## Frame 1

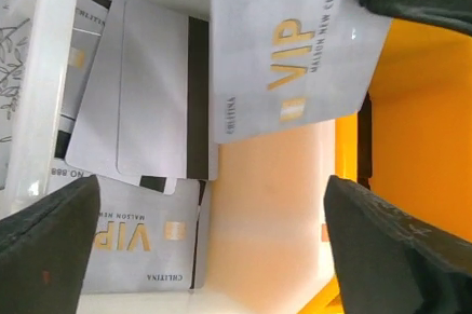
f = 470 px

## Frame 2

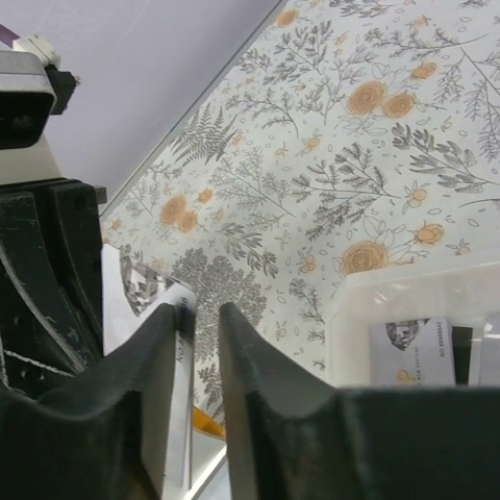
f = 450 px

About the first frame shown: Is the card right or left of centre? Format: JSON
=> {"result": "left"}
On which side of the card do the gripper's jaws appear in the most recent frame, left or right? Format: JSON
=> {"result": "left"}
